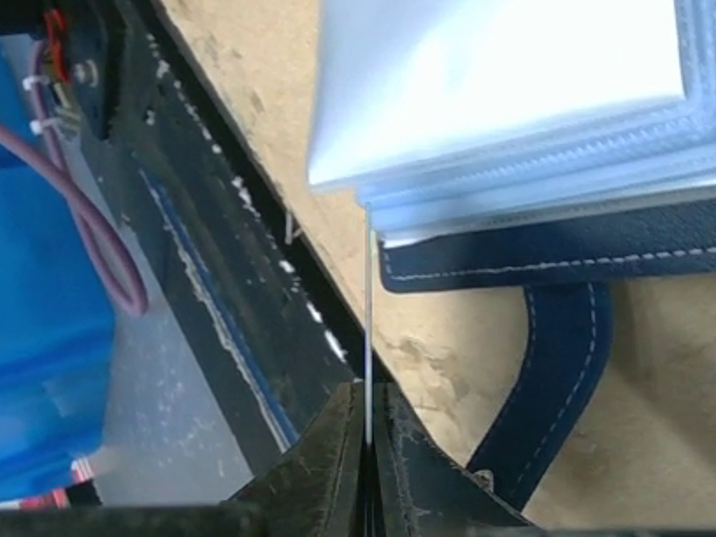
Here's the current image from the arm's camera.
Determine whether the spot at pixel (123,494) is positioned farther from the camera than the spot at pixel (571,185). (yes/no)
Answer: yes
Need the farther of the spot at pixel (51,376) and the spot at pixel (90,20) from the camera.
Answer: the spot at pixel (51,376)
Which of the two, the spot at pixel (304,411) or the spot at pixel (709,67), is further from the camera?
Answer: the spot at pixel (304,411)
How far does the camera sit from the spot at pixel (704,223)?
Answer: about 111 mm
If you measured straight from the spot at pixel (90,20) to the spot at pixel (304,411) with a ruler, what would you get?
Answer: about 206 mm
